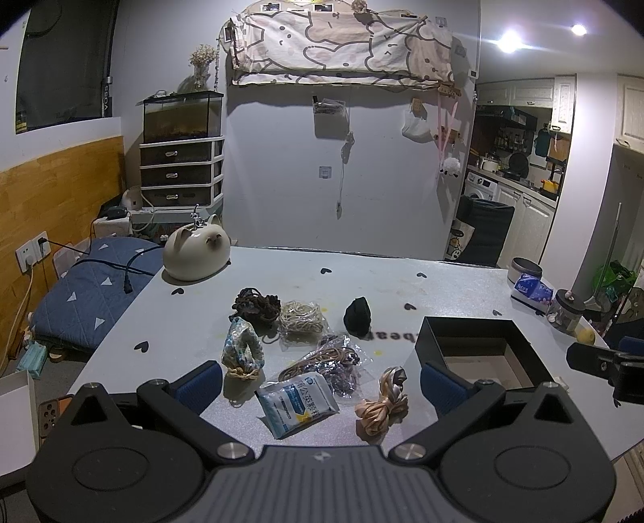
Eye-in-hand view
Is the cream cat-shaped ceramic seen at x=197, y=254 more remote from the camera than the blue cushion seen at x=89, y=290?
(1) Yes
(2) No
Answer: (2) No
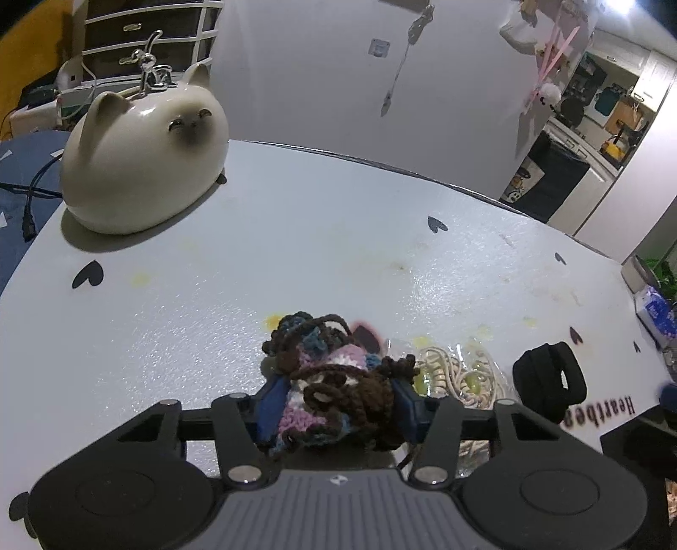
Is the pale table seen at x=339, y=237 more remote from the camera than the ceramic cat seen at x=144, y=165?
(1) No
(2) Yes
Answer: (2) Yes
